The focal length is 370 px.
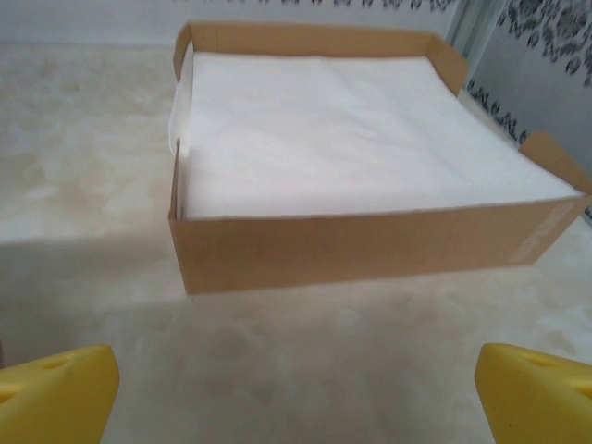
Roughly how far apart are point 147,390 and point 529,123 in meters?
0.419

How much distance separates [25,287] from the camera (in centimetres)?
17.9

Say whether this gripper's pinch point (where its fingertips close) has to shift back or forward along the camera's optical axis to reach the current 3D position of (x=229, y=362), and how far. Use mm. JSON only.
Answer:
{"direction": "forward", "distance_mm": 70}

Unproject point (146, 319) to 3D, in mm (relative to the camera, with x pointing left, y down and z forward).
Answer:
(72, 45, 173)

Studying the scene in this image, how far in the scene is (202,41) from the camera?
280 mm

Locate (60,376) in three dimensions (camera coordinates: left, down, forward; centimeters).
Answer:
(4.8, 3.1, 7.4)

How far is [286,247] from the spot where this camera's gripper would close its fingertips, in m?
0.077

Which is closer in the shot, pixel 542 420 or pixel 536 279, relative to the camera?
pixel 542 420

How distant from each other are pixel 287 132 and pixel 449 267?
0.122 m

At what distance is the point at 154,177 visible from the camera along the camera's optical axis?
0.789ft

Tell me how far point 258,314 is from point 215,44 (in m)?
0.219

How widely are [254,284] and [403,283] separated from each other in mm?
82

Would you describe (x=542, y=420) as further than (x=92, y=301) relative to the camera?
No

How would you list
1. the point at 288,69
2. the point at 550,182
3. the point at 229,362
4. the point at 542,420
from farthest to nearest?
the point at 288,69, the point at 550,182, the point at 229,362, the point at 542,420

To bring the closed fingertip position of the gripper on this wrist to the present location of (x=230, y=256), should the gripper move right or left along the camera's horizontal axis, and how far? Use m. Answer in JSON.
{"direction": "left", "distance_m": 0.030}

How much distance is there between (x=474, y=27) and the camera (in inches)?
16.72

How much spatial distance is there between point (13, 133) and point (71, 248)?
128mm

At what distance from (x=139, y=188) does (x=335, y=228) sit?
0.140m

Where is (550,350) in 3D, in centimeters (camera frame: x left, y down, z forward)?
(-12.8, 6.2, 18.1)

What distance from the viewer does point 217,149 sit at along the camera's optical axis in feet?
0.630

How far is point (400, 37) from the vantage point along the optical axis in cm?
30.8

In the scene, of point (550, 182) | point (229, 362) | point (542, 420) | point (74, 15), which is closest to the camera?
point (542, 420)

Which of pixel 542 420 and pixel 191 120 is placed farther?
pixel 191 120

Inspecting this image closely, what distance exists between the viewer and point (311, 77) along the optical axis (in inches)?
10.91

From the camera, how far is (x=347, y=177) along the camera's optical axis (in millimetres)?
188

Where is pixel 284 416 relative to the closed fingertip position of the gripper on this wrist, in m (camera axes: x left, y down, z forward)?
(0.006, 0.044, 0.057)

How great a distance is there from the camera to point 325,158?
0.660ft
